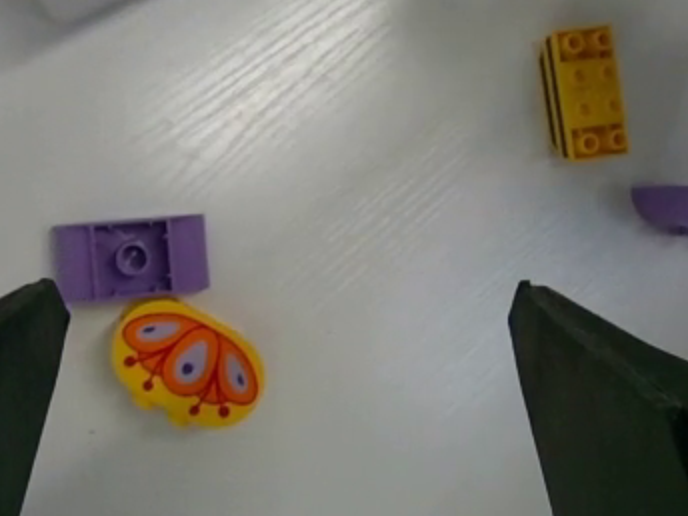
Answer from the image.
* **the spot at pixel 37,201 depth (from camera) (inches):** 12.6
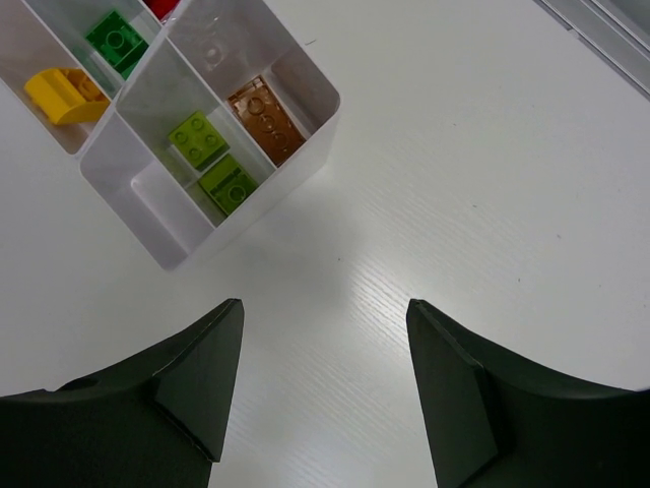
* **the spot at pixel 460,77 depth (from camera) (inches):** 13.1
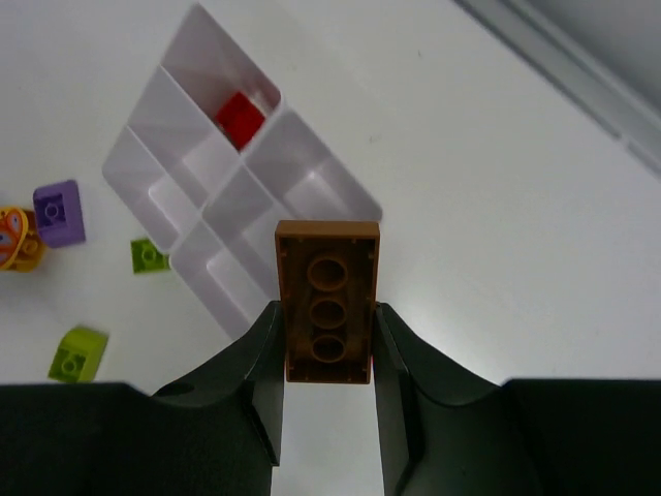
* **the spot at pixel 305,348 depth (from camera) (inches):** 5.8
